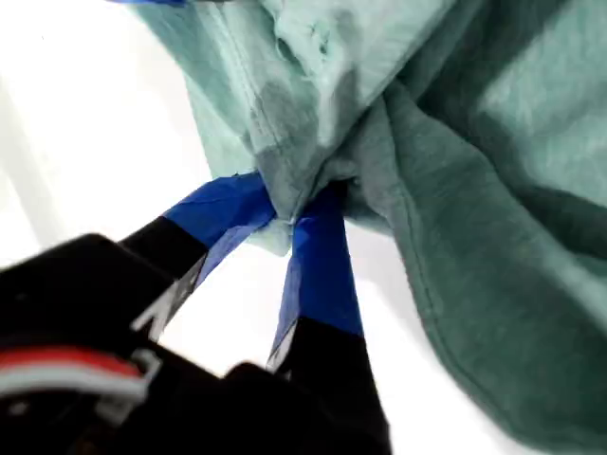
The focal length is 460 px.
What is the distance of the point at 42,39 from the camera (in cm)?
25.0

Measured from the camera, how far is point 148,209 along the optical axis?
0.252 m

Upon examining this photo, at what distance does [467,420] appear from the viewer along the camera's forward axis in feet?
0.568
